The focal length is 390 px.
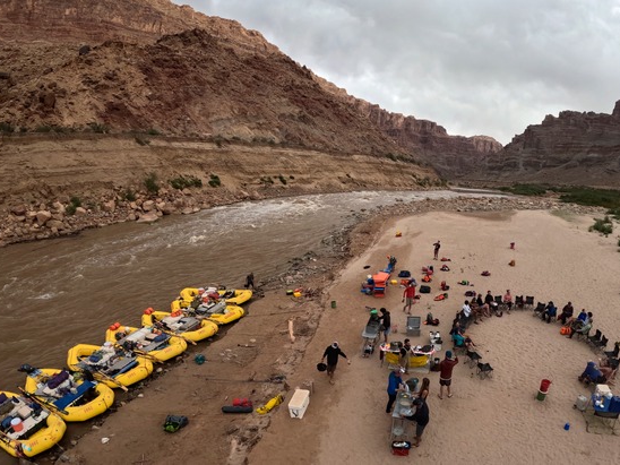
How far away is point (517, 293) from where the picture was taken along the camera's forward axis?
18380 mm

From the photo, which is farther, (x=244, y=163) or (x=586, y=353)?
(x=244, y=163)

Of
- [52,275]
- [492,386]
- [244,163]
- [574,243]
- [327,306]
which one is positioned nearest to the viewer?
[492,386]

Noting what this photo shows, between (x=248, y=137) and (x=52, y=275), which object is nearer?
(x=52, y=275)

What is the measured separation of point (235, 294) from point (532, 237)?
79.7ft

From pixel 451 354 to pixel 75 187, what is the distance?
3227cm

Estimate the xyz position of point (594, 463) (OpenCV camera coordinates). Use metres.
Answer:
(6.21, 5.04, 8.51)

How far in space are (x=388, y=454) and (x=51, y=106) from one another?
43.7 m

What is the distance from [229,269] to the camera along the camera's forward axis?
75.8 ft

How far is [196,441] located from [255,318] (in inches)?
284

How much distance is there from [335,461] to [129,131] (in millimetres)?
43503

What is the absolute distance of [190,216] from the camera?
36.2 metres

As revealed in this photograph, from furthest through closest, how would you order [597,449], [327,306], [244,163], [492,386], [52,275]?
[244,163] → [52,275] → [327,306] → [492,386] → [597,449]

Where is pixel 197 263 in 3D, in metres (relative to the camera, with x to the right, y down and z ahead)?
(-6.92, 1.87, 24.00)

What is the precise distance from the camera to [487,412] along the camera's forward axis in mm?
10144

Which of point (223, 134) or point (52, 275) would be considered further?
point (223, 134)

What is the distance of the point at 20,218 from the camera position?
2760 centimetres

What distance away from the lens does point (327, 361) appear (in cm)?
1171

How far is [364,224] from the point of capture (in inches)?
1419

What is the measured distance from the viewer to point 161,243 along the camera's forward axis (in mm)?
27279

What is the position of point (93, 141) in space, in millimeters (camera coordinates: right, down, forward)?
(-20720, -8659, 37400)

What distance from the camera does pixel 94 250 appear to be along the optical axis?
25.2 m

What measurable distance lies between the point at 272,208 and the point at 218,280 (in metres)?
21.5
